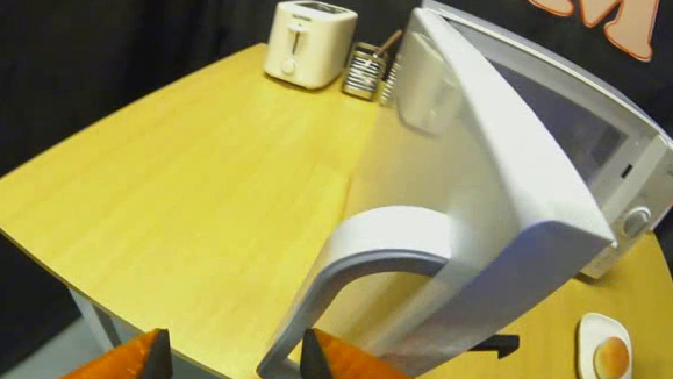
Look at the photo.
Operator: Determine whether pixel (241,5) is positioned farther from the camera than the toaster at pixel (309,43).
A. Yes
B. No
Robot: A
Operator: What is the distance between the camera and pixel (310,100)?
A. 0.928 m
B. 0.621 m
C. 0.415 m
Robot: B
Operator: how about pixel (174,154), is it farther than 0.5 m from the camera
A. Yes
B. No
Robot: B
